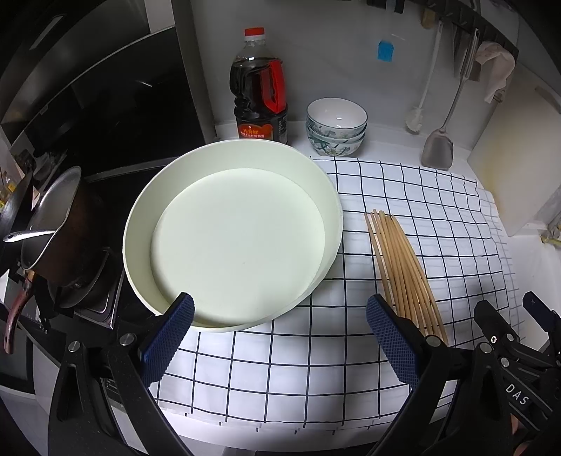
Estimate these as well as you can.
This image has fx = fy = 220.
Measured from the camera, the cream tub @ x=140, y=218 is 27.0 centimetres away.
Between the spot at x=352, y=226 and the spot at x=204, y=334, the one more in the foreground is the spot at x=204, y=334.
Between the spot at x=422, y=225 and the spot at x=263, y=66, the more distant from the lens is the spot at x=422, y=225.
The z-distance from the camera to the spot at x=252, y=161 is 34.9 centimetres.
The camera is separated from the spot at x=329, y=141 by 35.0 centimetres.
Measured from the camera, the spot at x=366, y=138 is 45.0 centimetres away.
